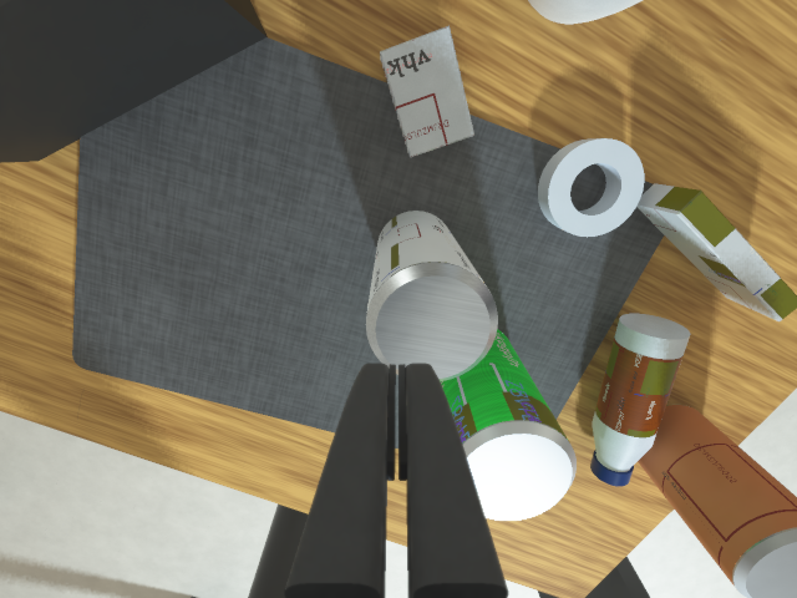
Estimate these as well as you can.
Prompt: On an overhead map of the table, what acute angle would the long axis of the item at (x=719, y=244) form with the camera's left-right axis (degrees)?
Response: around 39 deg

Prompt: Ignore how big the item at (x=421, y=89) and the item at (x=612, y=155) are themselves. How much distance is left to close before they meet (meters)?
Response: around 0.06 m

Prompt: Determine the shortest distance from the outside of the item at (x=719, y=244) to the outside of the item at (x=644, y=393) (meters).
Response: around 0.04 m

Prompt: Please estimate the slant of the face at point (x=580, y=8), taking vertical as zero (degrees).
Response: around 3 deg

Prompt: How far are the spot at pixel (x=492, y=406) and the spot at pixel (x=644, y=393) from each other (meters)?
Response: around 0.15 m

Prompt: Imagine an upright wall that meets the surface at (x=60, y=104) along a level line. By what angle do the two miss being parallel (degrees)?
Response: around 0 deg

